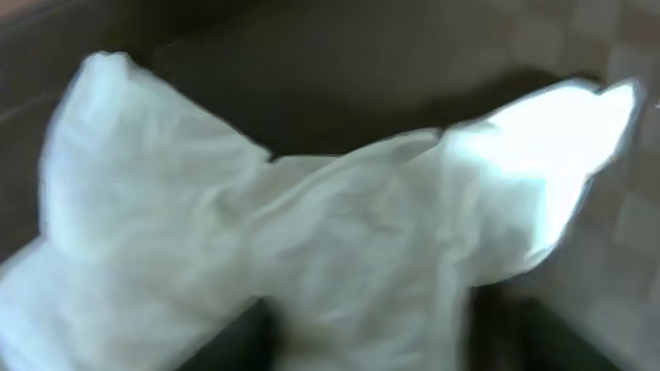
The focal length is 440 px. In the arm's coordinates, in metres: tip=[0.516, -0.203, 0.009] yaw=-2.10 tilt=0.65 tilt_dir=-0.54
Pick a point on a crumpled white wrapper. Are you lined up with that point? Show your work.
Crumpled white wrapper: pixel (312, 231)
Going straight down, the gripper lands at: (391, 318)
Offset right in the picture: about -0.018 m
Offset up in the picture: about 0.019 m
Picture right, in the arm's axes = (cos(yaw), sin(yaw)) = (cos(-2.10), sin(-2.10)) = (-0.505, -0.863)
Picture up, in the arm's axes = (-sin(yaw), cos(yaw)) = (0.863, -0.505)
Move = offset right * picture right + offset up * picture up = -0.018 * (-0.505, -0.863) + 0.019 * (0.863, -0.505) = (0.025, 0.006) m
New position = tip + move = (0.516, -0.203) + (0.025, 0.006) = (0.541, -0.197) m
Distance to move = sqrt(0.025^2 + 0.006^2) = 0.026 m
Lined up (within 0.02 m)? 0.026 >= 0.02, so no
